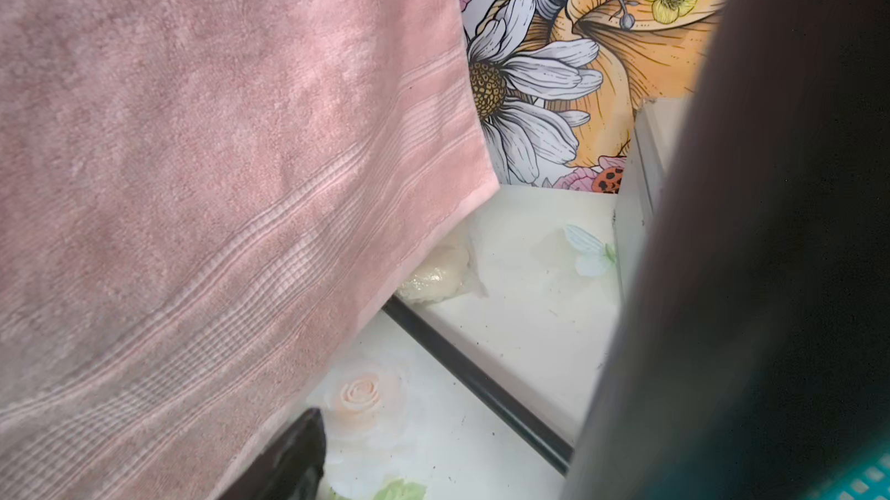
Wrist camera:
Where's the pink towel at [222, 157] relative to you, gripper frame, all three ways?
Answer:
Left by 11.7 cm, then up by 3.2 cm, then forward by 9.8 cm.
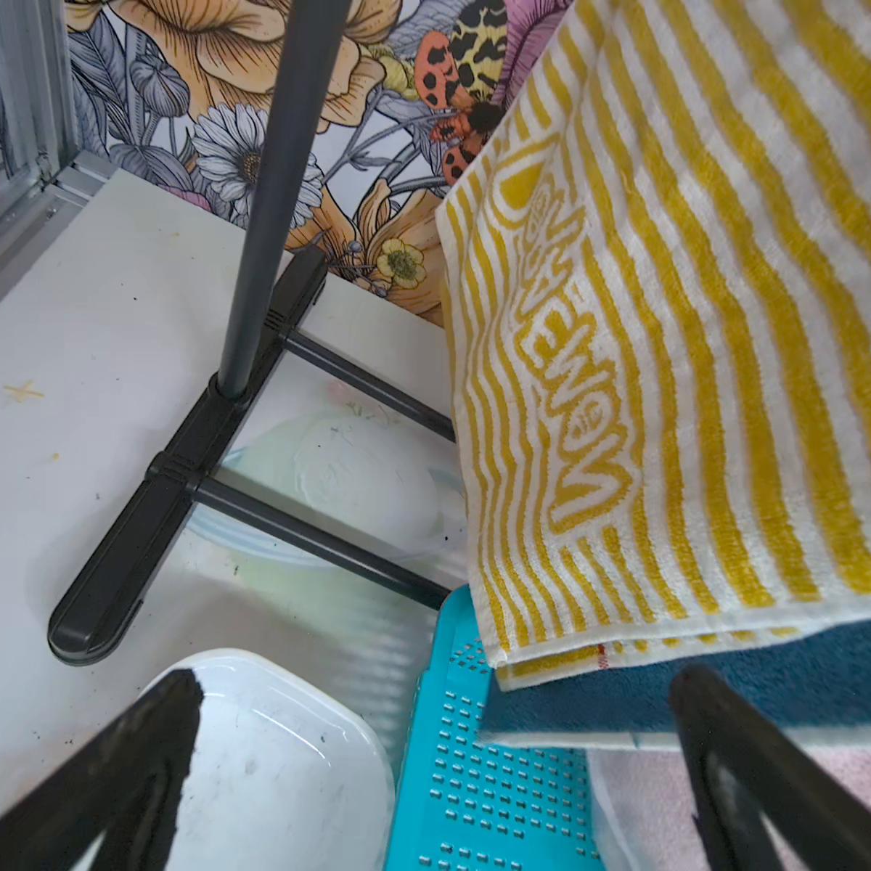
Where's the striped towel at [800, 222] relative to you, gripper frame, all three ways?
Answer:
Right by 10.0 cm, then up by 7.3 cm, then forward by 8.3 cm.
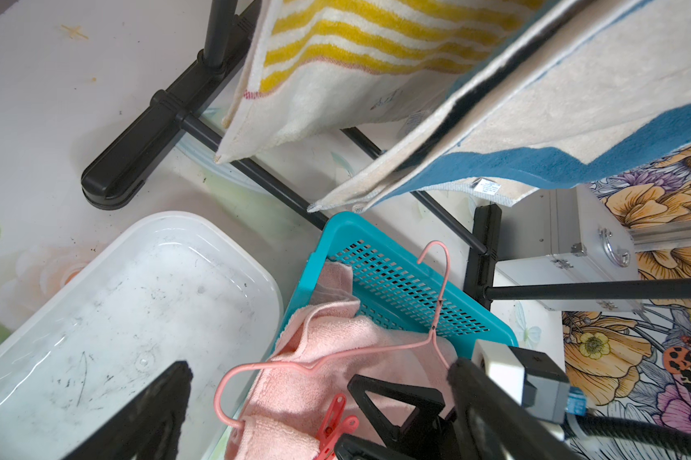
Where's the pink towel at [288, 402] relative to you, gripper frame, all three ways?
Answer:
Left by 2.9 cm, then down by 13.4 cm, then forward by 7.4 cm.
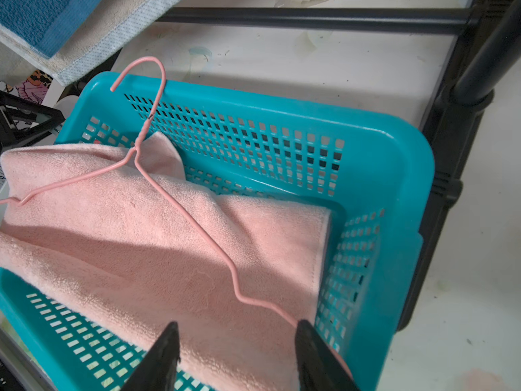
Where's the basket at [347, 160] relative to you, gripper frame, all three ways?
Answer:
Right by 8.3 cm, then up by 3.7 cm, then forward by 10.6 cm.
